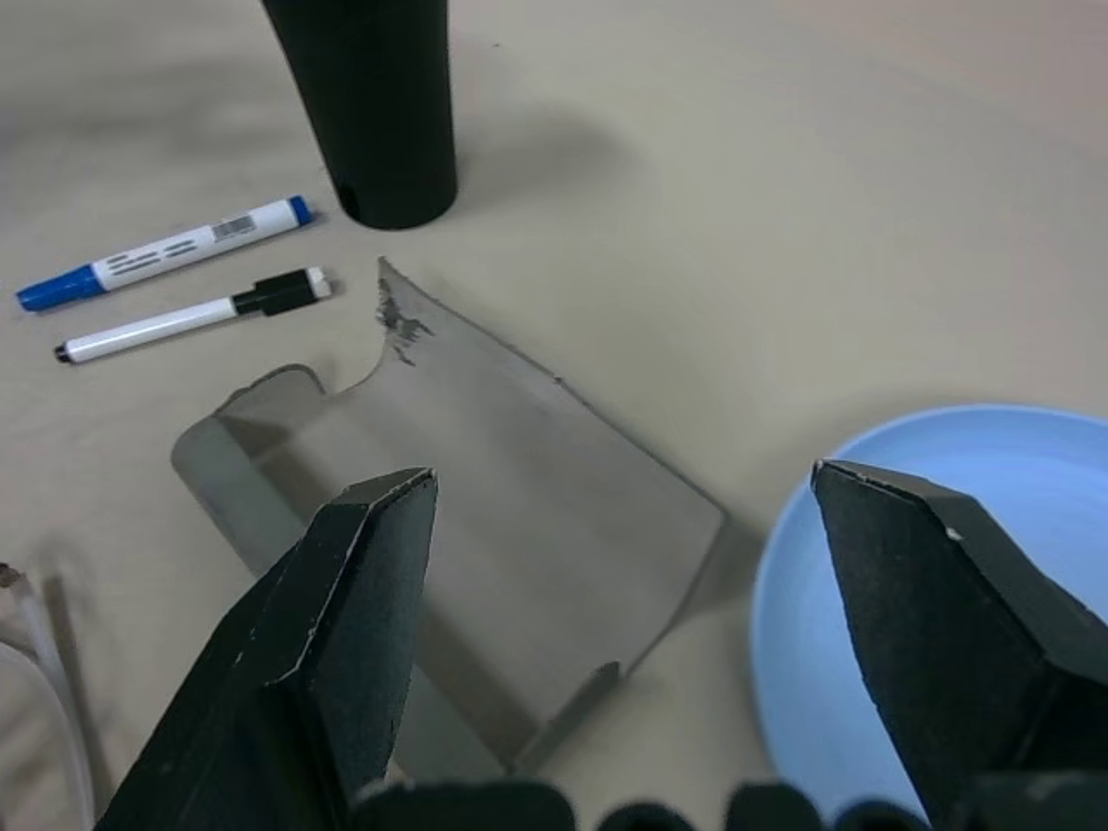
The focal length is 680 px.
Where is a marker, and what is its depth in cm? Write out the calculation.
Position in the image: (295, 289)
Edges: (57, 358), (327, 280)
Size in pixels = sqrt((327 - 57)^2 + (358 - 280)^2) = 281 px
Physical size ≈ 11.3 cm
Depth = focal length * physical size / size in pixels = 680 * 11.3 / 281 = 27.3 cm
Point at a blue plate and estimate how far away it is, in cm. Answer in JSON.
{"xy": [1032, 463], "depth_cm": 24.0}
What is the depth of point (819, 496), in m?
0.105
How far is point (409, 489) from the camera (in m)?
0.095
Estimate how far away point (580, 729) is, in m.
0.196
